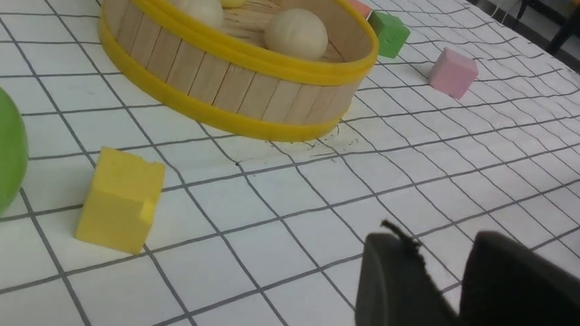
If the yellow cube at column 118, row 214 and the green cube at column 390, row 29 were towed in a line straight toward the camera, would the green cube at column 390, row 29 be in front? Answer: No.
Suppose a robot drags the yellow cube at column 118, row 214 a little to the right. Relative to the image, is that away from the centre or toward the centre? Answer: Toward the centre.
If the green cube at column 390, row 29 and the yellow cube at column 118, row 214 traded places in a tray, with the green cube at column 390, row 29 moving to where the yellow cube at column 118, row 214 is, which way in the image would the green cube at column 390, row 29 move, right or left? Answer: Left.
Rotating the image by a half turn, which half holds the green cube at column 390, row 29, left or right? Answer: Left.
